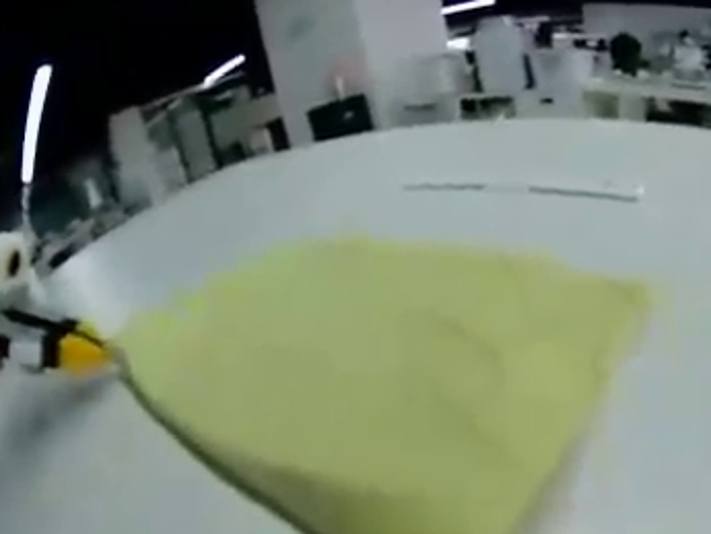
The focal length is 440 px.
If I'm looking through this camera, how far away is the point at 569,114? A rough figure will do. about 205 centimeters
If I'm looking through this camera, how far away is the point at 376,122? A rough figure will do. about 284 centimeters
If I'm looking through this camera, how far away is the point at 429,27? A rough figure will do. about 302 centimeters
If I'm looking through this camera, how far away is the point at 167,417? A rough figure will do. about 24 centimeters
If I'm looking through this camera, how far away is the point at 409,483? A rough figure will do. about 13 centimeters
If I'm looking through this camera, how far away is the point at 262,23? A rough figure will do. about 307 centimeters
